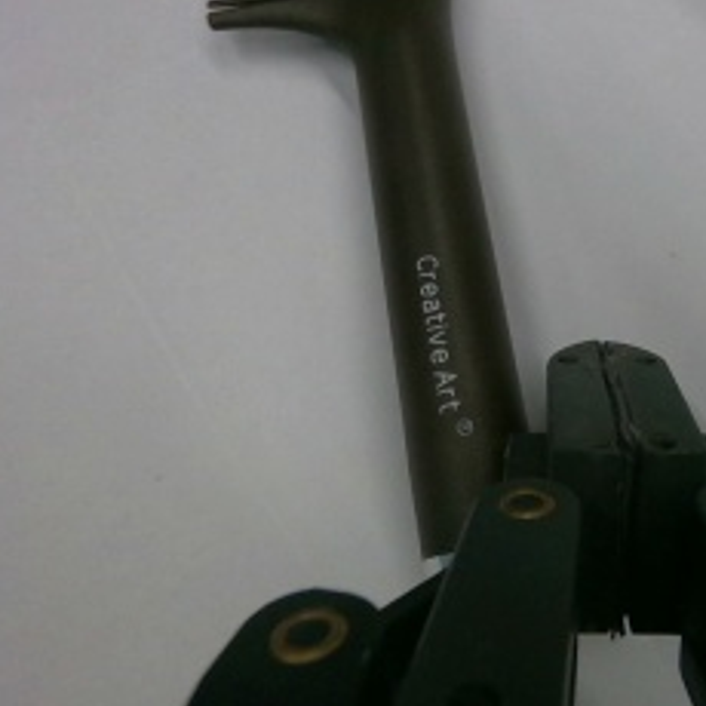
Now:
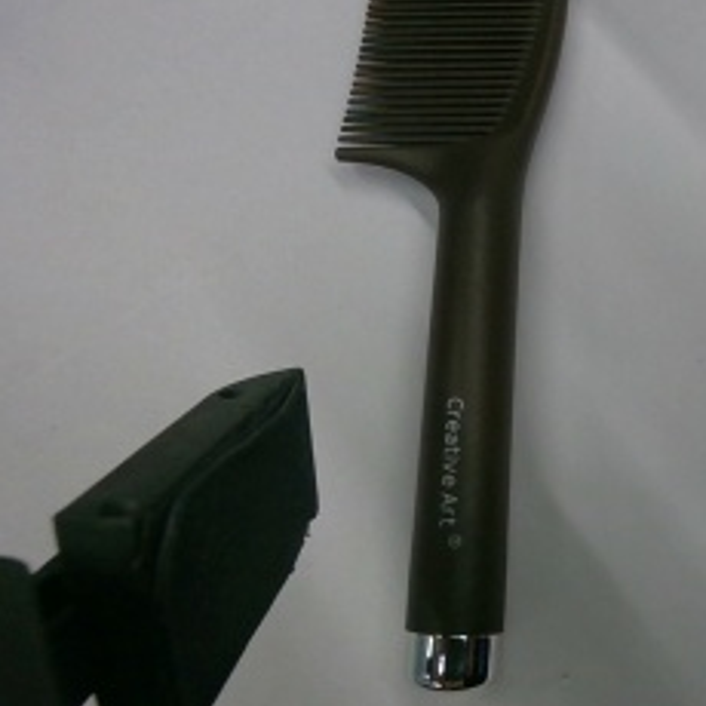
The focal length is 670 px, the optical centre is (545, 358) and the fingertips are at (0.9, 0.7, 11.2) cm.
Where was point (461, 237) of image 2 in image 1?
[390, 76]
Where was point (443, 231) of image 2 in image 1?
[365, 86]
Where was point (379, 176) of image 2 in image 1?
[267, 44]
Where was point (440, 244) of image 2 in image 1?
[364, 103]
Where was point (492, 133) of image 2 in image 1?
out of view
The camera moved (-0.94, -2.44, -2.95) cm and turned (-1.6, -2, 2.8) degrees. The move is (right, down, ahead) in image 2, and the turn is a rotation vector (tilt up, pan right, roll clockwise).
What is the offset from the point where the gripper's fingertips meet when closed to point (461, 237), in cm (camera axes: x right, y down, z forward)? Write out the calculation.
Same point in image 1: (390, 76)
Lens distortion: small
Corrected for the turn = (390, 76) rotated by (1.6, 2, -2.8) degrees = (399, 63)
Parallax in y = 63 - 237 = -174 px
Pixels from centre = 63 - 358 = -295 px
Depth = (focal length × move down - pixels from centre × move ahead) / parallax = (670 × (-2.44) - (-295) × (-2.95)) / (-174) = (-1634.8 - 870.25) / (-174) = -2505.05 / (-174) = 14.4 cm
Right of the camera = (x - centre x) × depth / focal length = (461 - 545) × 14.4 / 670 = -1.8 cm
Down from the camera = (y - centre y) × depth / focal length = (237 - 358) × 14.4 / 670 = -2.6 cm
Offset = (right, down, depth) - fingertips = (-1.8, -2.6, 14.4) - (0.9, 0.7, 11.2) = (-2.7, -3.3, 3.2) cm
Is that point where the fingertips would close? no
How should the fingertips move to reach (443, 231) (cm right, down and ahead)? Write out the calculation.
Same point in image 1: (365, 86)
Lens distortion: small
Corrected for the turn = (365, 86) rotated by (1.6, 2, -2.8) degrees = (374, 75)
Parallax in y = 75 - 231 = -156 px
Pixels from centre = 75 - 358 = -283 px
Depth = (focal length × move down - pixels from centre × move ahead) / parallax = (670 × (-2.44) - (-283) × (-2.95)) / (-156) = (-1634.8 - 834.85) / (-156) = -2469.65 / (-156) = 15.8 cm
Right of the camera = (x - centre x) × depth / focal length = (443 - 545) × 15.8 / 670 = -2.4 cm
Down from the camera = (y - centre y) × depth / focal length = (231 - 358) × 15.8 / 670 = -3.0 cm
Offset = (right, down, depth) - fingertips = (-2.4, -3.0, 15.8) - (0.9, 0.7, 11.2) = (-3.3, -3.7, 4.6) cm
Is that point where the fingertips would close? no
